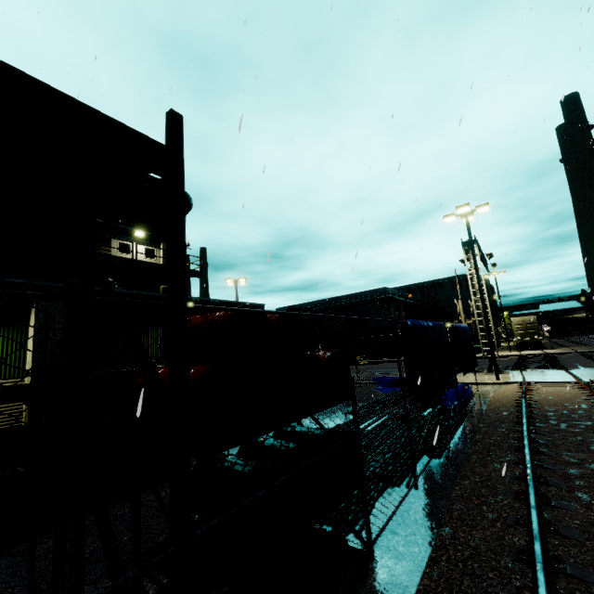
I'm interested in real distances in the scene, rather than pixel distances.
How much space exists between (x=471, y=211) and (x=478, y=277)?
4.00 metres

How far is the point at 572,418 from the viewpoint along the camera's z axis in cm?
845

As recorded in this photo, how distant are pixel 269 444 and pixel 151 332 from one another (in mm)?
8367

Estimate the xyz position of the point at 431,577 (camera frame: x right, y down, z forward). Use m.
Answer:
(1.54, 3.22, 3.40)

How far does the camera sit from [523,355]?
31.3m

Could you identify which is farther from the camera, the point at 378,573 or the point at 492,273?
the point at 492,273

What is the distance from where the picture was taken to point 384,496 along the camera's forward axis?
5.40 m

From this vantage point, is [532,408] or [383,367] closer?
[532,408]

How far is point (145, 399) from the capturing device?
2.65 m

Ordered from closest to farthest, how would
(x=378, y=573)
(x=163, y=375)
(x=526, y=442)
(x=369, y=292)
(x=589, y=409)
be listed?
(x=163, y=375)
(x=378, y=573)
(x=526, y=442)
(x=589, y=409)
(x=369, y=292)

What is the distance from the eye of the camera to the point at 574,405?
9.79 metres

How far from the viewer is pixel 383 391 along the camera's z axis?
1630 centimetres

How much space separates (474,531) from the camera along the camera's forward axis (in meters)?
4.05

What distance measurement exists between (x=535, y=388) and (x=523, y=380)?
2.53 ft

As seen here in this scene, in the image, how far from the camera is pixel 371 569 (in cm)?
368

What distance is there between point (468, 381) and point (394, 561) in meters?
15.2

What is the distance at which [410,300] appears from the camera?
5672 cm

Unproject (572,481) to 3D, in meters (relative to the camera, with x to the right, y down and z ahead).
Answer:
(4.67, 3.12, 5.04)

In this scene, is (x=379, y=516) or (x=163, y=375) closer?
(x=163, y=375)

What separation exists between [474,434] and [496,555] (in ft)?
17.8

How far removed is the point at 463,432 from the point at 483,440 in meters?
0.98

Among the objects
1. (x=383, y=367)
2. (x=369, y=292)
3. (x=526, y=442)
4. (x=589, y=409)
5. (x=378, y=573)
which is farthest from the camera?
(x=369, y=292)

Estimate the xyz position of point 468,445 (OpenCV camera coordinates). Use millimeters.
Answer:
(4304, 3744, 7465)
